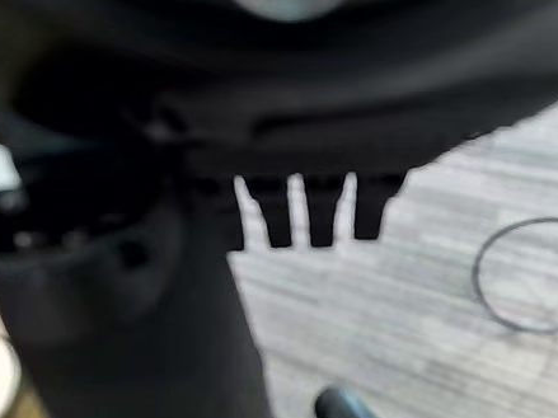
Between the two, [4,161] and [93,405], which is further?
[4,161]

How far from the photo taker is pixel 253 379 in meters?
0.091

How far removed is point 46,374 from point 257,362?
43 millimetres

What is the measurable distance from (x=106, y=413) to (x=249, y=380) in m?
0.030

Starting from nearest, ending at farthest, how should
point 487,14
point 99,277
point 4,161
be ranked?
point 487,14 < point 99,277 < point 4,161

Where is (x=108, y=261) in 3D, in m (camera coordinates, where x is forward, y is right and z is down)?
(0.066, -0.028, 0.009)

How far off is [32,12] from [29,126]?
0.024 metres

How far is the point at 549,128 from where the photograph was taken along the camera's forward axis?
0.574 metres

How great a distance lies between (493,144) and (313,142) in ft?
2.113

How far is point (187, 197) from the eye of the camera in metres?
0.076

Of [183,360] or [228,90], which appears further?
[183,360]

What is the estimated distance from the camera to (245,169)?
0.236 ft

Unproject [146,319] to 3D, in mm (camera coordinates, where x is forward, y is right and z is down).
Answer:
(72, -24, 21)

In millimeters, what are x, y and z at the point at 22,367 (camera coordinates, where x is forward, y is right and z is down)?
(78, -51, 32)

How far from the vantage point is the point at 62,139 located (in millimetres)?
68

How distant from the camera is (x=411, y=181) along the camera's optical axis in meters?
0.622

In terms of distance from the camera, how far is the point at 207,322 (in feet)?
0.263

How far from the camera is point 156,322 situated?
0.240ft

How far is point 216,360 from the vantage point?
0.082 meters

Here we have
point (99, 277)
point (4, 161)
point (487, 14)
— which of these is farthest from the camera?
point (4, 161)

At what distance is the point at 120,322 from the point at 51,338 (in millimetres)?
12

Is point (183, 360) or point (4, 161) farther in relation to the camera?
point (4, 161)

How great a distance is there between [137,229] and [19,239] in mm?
24
